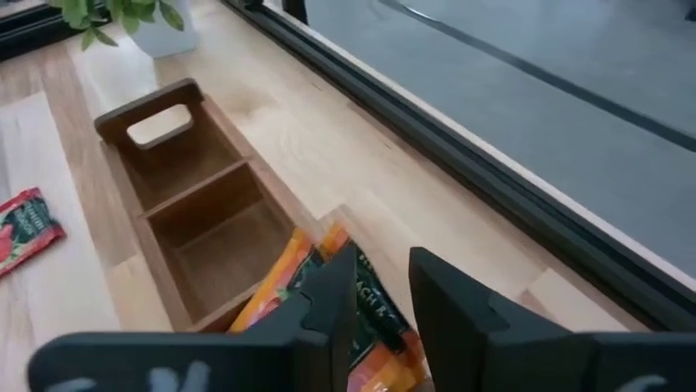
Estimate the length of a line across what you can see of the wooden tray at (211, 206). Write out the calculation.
Actual size ≈ 7.9 cm
Edges: (136, 233), (274, 174)
Apparent size = √((274 − 136)² + (233 − 174)²) = 150 px
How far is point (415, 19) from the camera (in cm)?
205.8
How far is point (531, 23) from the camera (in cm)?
195.3
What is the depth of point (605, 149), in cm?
136.7
